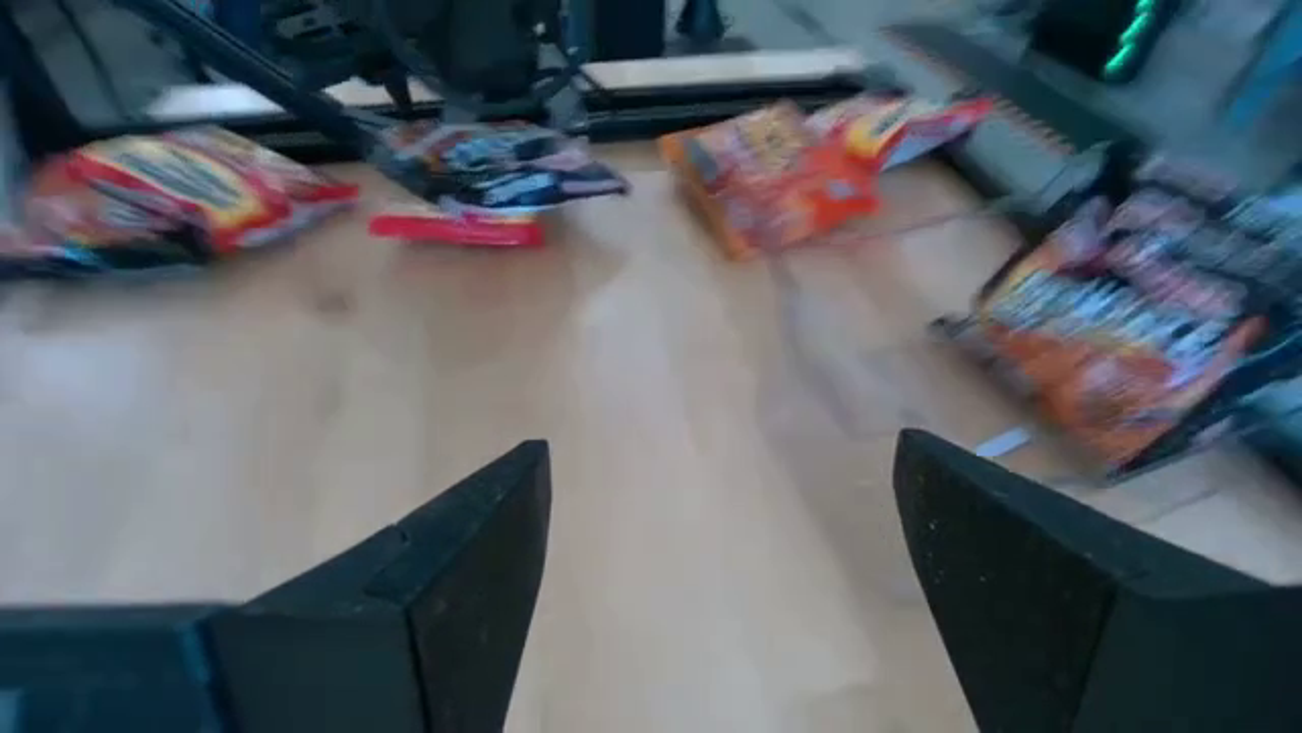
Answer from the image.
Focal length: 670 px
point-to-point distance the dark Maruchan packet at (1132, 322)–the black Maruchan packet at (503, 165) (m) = 0.359
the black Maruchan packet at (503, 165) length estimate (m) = 0.155
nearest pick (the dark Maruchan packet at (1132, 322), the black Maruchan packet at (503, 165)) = dark Maruchan packet
